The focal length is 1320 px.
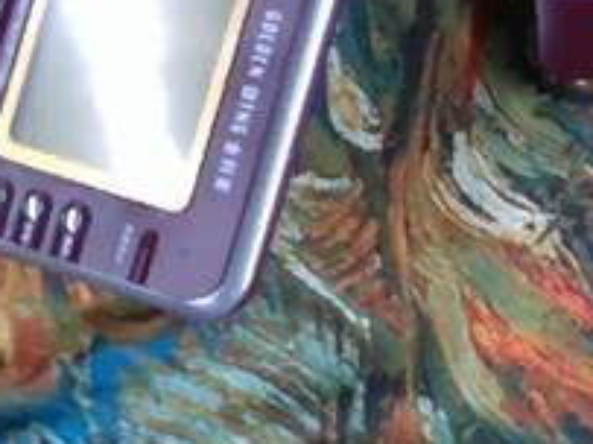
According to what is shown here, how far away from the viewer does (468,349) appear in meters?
0.439

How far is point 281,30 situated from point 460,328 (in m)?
0.122

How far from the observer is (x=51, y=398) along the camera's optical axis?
0.464m

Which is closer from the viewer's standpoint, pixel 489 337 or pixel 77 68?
pixel 77 68

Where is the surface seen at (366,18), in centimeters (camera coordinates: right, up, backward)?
(2.3, 6.9, -44.7)

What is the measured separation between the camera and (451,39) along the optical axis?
0.441m

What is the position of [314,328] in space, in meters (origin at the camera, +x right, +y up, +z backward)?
(0.006, -0.036, -0.450)

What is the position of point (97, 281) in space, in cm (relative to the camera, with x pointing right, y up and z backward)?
(-5.7, -1.7, -40.2)

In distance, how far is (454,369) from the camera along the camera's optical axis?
44.0 centimetres

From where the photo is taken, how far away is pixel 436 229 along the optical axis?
44.2 cm

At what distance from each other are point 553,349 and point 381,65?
0.112 metres

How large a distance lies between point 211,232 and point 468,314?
100 millimetres

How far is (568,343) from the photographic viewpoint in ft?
1.422

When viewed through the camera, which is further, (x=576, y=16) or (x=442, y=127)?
(x=442, y=127)

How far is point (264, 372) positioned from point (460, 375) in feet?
0.216

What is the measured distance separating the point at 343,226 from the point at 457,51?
0.070m

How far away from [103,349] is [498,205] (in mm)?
141

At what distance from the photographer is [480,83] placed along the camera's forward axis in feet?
1.438

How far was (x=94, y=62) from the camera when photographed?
0.406 meters

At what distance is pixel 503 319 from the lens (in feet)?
1.434
